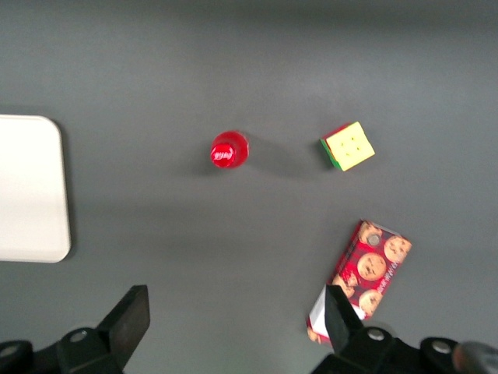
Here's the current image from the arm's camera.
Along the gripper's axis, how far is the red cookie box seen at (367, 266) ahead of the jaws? 13.8 inches or so.
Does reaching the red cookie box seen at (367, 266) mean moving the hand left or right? That's right.
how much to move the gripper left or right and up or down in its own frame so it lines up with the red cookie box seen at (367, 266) The gripper should go 8.2 inches to the right and 5.1 inches down.
